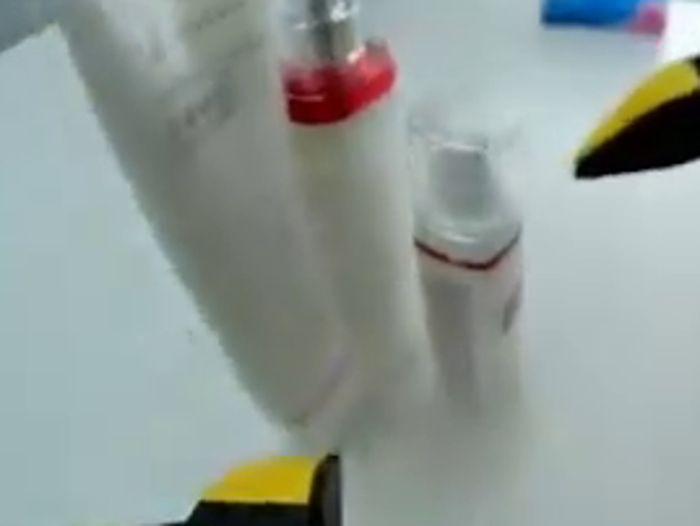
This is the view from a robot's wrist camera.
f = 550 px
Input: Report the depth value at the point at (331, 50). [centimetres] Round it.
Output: Around 15 centimetres.
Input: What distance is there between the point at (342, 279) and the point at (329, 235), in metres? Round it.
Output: Around 0.02 metres.
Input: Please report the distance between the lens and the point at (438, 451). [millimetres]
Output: Around 205 millimetres.
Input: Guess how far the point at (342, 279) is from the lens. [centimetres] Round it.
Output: Around 20 centimetres.
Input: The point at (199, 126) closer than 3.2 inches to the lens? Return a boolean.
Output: False
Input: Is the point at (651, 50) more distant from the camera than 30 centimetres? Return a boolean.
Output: True
